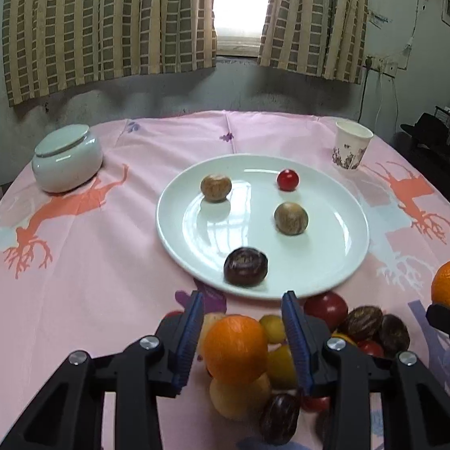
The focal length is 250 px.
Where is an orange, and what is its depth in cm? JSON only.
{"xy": [236, 345], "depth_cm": 12.8}
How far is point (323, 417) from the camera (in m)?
0.15
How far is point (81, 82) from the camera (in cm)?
68.6
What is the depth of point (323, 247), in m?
0.28
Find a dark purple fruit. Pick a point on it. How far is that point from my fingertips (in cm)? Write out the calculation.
Where the fingertips would meet: pixel (241, 297), depth ≈ 13.1 cm
Dark purple fruit: pixel (247, 264), depth ≈ 22.7 cm
Forward = object depth - fingertip depth = 22.7 - 13.1 = 9.6 cm
Right of the fingertips ≈ 0.5 cm
Down from the fingertips ≈ -0.6 cm
Distance = √(forward² + right² + down²) = √(9.6² + 0.5² + (-0.6)²) = 9.6 cm
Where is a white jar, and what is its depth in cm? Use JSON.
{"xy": [69, 155], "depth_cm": 30.4}
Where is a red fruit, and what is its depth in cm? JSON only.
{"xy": [329, 307], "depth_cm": 19.6}
